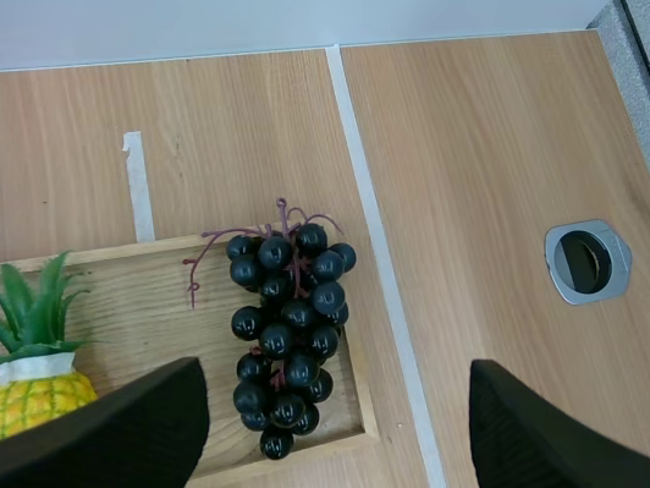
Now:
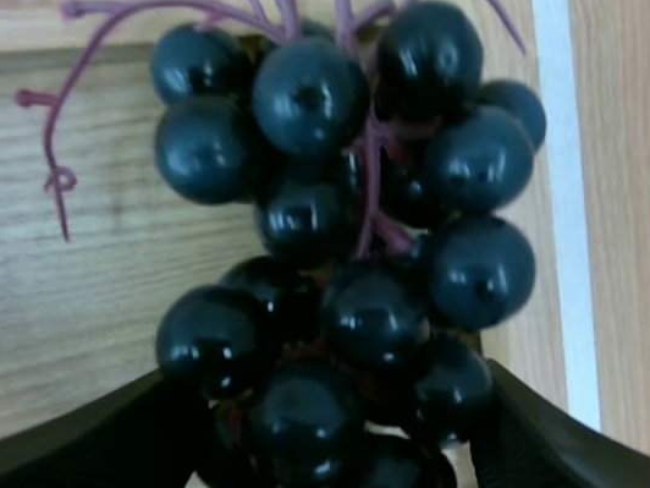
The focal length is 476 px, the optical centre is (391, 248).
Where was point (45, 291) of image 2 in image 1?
[178, 333]
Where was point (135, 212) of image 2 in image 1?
[212, 301]
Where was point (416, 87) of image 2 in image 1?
[307, 247]
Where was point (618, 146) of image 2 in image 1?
[410, 265]
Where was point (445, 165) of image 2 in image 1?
[315, 267]
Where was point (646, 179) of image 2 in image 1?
[425, 278]
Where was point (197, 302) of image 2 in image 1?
[244, 309]
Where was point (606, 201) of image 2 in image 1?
[408, 288]
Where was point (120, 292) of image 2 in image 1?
[205, 332]
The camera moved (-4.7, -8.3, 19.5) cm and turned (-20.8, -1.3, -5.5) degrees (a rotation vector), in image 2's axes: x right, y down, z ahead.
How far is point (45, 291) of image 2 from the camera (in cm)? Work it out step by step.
Match in image 1: (178, 333)
Lens distortion: small
Corrected for the turn = (178, 333) rotated by (20.8, 1.3, 5.5) degrees = (190, 138)
Shift in y = 138 - 291 = -153 px
Pixels from centre = 138 - 248 = -110 px
Depth = (focal length * move down - pixels from centre * move ahead) / shift = (476 * (-8.3) - (-110) * 19.5) / (-153) = (-3950.8 - (-2145)) / (-153) = -1805.8 / (-153) = 11.8 cm
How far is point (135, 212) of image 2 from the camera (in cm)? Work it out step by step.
Match in image 1: (212, 301)
Lens distortion: small
Corrected for the turn = (212, 301) rotated by (20.8, 1.3, 5.5) degrees = (223, 108)
Shift in y = 108 - 212 = -104 px
Pixels from centre = 108 - 248 = -140 px
Depth = (focal length * move down - pixels from centre * move ahead) / shift = (476 * (-8.3) - (-140) * 19.5) / (-104) = (-3950.8 - (-2730)) / (-104) = -1220.8 / (-104) = 11.7 cm
